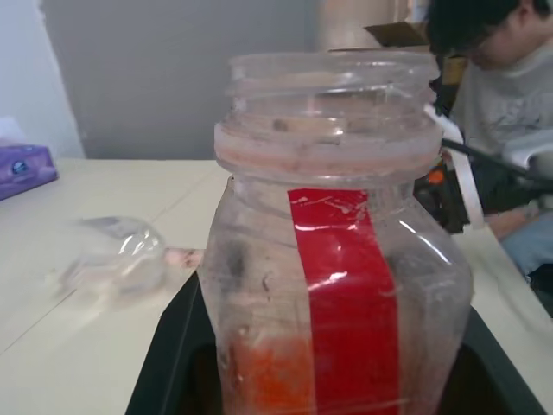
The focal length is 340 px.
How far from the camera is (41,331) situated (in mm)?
274

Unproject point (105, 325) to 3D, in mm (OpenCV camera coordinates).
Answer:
(-139, 96, 276)

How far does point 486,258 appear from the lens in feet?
1.025

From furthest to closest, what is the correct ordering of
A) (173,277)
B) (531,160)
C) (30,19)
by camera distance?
(30,19) > (173,277) > (531,160)

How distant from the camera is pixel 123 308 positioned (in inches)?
11.44

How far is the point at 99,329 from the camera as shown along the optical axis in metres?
0.272

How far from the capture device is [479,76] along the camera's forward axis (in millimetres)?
824

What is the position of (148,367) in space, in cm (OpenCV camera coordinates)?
(-2.2, 2.8, 5.8)

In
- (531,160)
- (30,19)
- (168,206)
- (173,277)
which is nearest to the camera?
(531,160)

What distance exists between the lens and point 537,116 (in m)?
0.815

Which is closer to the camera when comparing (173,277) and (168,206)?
(173,277)

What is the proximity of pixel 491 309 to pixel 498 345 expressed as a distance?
0.782 feet

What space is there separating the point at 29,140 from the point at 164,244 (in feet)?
1.789

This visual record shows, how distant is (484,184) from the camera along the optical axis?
24.0 centimetres

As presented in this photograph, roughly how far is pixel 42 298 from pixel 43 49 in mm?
660

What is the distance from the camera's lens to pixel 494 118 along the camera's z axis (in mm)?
865

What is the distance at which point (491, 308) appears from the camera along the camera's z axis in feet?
0.856

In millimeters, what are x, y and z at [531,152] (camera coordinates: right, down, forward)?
(177, -38, 235)

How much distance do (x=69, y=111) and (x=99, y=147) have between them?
10.2 centimetres

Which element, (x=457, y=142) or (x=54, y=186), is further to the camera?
(x=54, y=186)

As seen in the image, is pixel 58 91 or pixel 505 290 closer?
pixel 505 290

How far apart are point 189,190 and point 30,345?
306 millimetres
